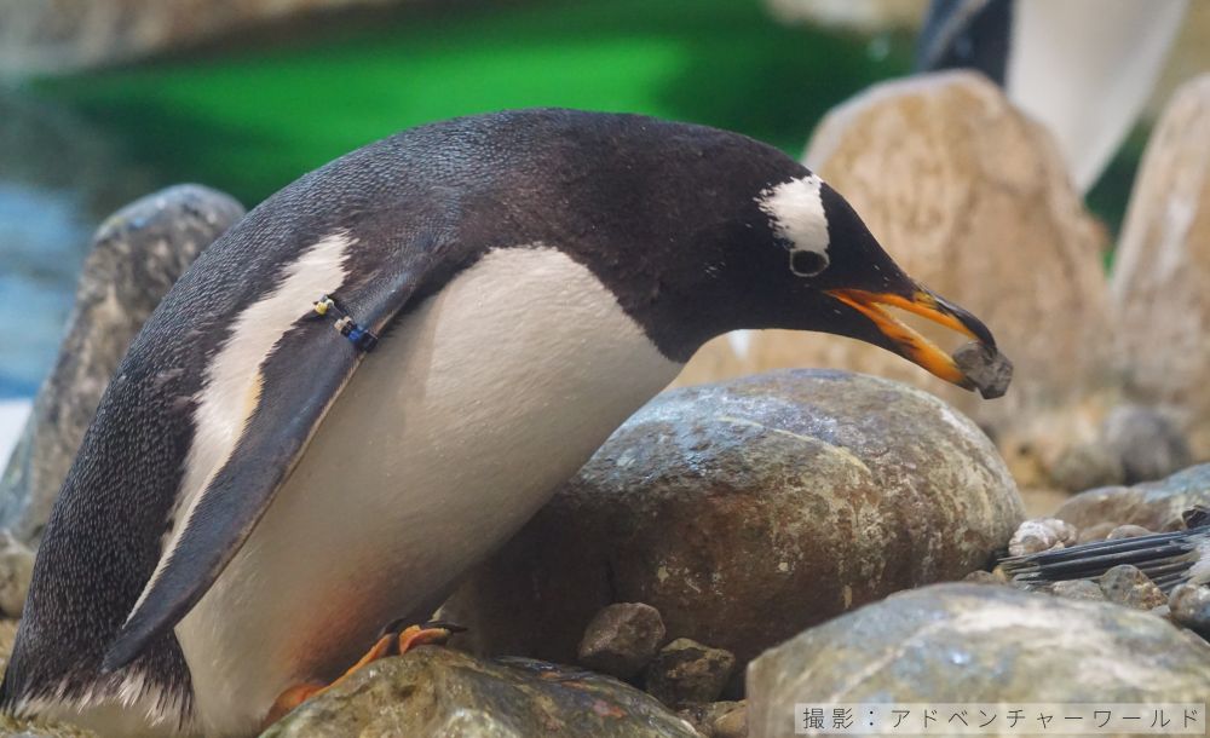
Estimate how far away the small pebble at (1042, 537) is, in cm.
471.2
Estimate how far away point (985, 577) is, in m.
4.659
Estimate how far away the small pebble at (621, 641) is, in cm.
462.5
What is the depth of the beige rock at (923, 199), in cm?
600.9
